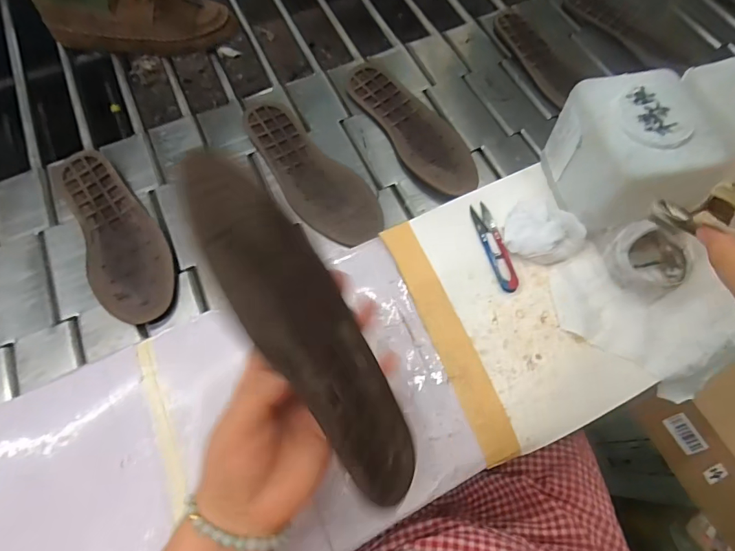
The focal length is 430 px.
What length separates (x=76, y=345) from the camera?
49.0 centimetres

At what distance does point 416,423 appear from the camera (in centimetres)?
37.9

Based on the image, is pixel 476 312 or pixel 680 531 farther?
pixel 680 531

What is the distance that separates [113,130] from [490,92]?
2.107 ft

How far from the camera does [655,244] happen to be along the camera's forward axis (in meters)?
0.411

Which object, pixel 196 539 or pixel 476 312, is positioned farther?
pixel 476 312

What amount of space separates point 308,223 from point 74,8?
454 millimetres

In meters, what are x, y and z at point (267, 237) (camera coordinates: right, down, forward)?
(-0.056, -0.022, 0.253)

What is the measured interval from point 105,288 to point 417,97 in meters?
0.445

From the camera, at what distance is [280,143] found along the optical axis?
1.872ft

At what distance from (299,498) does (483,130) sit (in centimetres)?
48.6

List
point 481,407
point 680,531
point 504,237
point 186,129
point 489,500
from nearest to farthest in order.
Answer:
1. point 481,407
2. point 504,237
3. point 489,500
4. point 186,129
5. point 680,531

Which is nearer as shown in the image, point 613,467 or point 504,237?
point 504,237

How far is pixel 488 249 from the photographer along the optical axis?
430mm

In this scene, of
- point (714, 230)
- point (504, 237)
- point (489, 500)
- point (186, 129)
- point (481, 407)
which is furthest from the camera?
point (186, 129)

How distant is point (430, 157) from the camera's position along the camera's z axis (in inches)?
21.46

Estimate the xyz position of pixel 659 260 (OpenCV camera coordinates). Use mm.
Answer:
(299, -16, 409)

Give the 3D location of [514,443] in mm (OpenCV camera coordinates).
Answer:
(131, 148, 366)

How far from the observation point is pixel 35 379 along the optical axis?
48.3cm

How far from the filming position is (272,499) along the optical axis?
278 millimetres

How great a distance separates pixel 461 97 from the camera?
59.4cm

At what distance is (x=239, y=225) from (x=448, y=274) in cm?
23.8

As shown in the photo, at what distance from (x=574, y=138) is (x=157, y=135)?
519 millimetres
